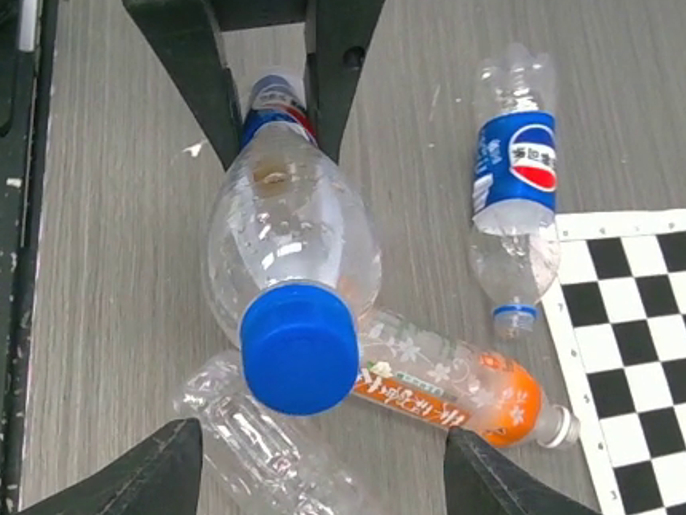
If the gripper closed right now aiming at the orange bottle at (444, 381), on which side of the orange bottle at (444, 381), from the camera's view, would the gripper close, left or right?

left

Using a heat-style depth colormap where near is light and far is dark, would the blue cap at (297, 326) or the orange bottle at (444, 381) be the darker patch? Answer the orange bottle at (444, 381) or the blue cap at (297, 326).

the orange bottle

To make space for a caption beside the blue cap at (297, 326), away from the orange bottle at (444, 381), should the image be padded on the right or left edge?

left

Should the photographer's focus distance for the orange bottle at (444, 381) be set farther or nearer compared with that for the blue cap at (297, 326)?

farther

